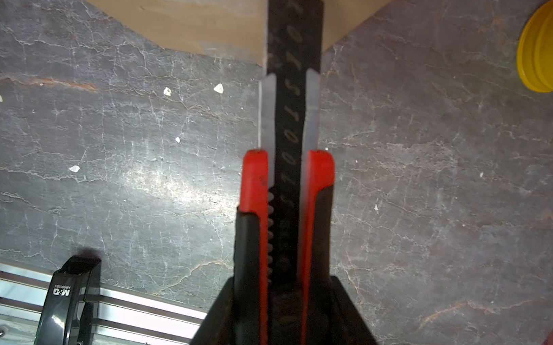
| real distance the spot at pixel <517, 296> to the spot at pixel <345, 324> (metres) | 0.464 |
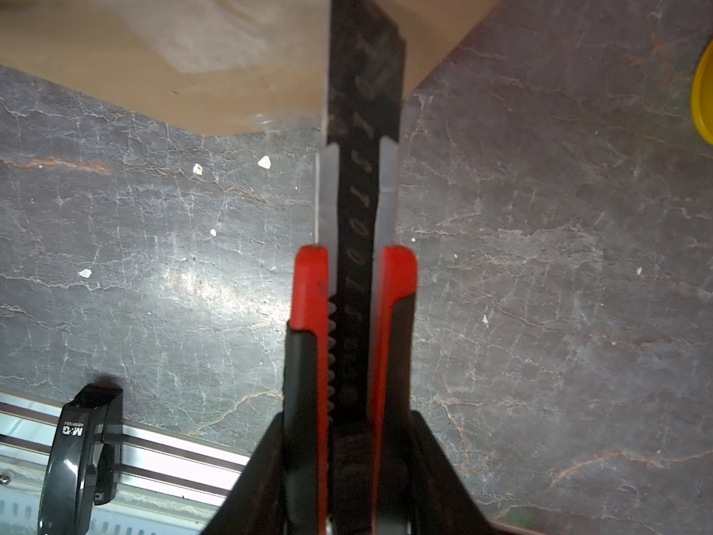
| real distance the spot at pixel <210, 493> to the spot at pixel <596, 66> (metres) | 0.464 |
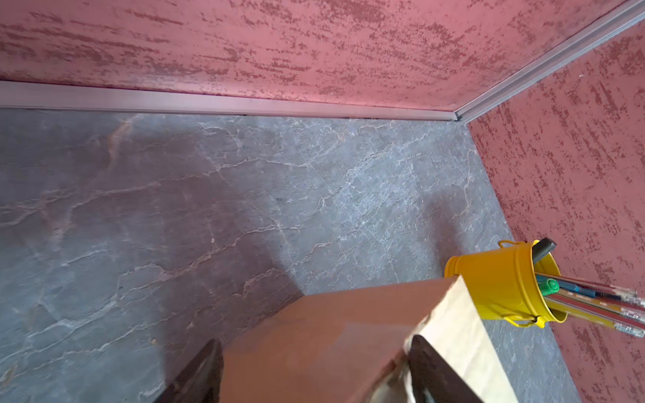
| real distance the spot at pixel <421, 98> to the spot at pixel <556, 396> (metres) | 0.585 |
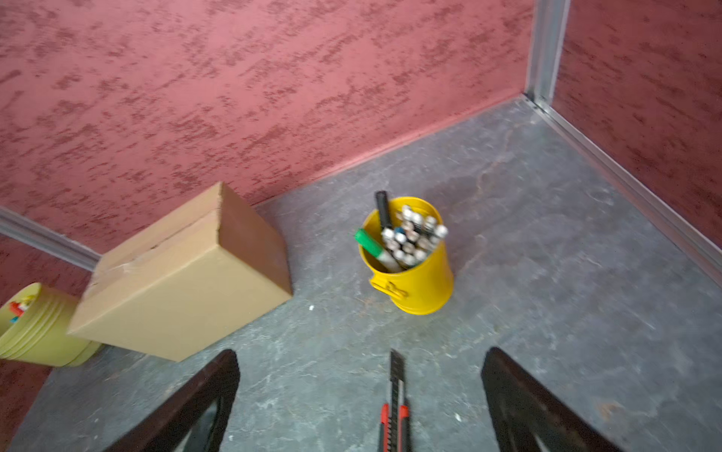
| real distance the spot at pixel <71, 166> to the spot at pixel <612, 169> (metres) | 1.000 |
